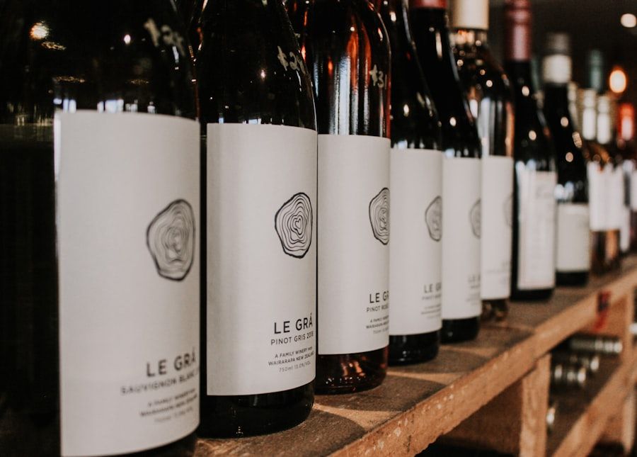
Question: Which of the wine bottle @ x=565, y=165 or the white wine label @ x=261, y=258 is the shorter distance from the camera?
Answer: The white wine label

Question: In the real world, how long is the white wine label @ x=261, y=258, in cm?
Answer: 14.8cm

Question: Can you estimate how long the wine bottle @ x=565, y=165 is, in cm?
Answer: 31.3cm

